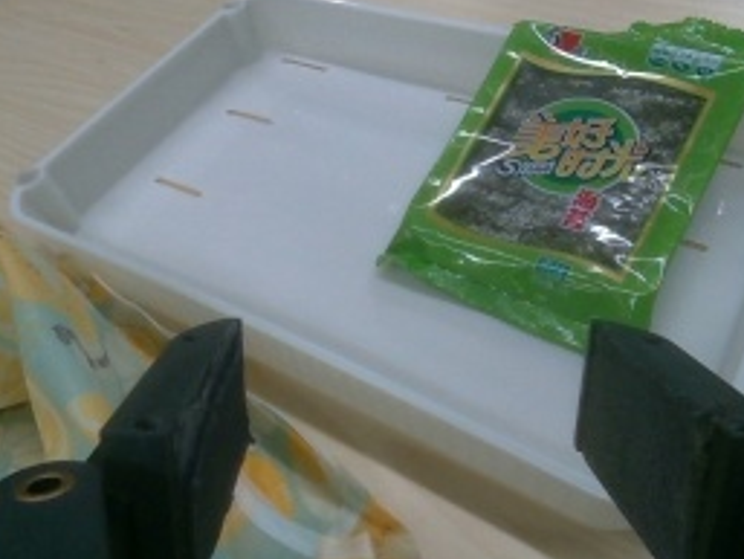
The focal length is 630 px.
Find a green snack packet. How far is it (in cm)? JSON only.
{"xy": [557, 195], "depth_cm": 25.5}
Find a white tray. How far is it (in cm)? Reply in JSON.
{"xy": [221, 195], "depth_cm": 32.7}
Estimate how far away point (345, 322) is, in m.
0.27
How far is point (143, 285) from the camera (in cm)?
26.4
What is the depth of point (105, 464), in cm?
6.7
